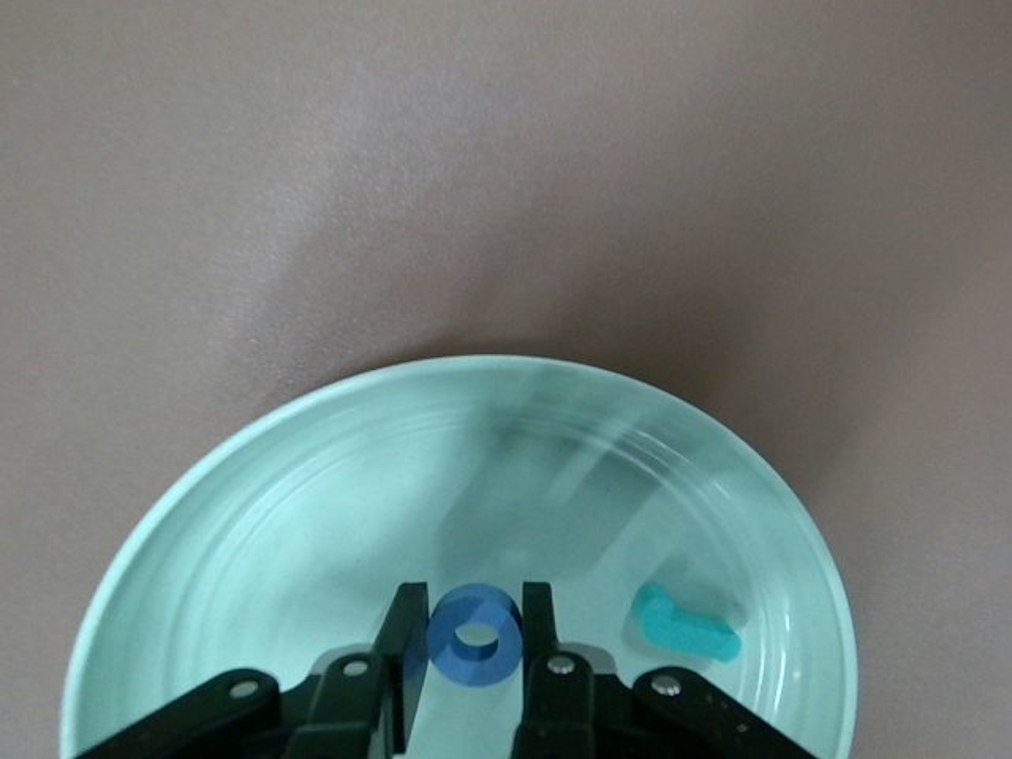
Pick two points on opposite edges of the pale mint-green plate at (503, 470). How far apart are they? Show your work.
Actual span ≈ 16.7 cm
Edge pixels: (118, 556), (829, 557)
Span in pixels = sqrt((829 - 118)^2 + (557 - 556)^2) = 711 px
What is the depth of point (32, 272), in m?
0.147
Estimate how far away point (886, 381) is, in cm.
17.6
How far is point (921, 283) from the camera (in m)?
0.172
